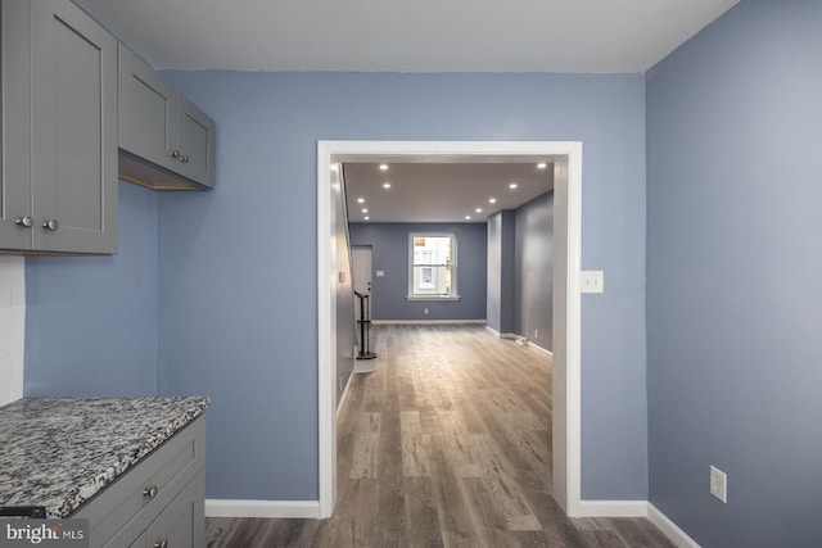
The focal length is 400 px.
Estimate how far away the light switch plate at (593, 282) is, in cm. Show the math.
Opposite edges: (592, 270), (592, 293)
Real size ≈ 13.4 cm
Size in the image = 293 - 270 = 23 px
Depth = focal length × real size / size in the image = 400 × 13.4 / 23 = 233.0 cm
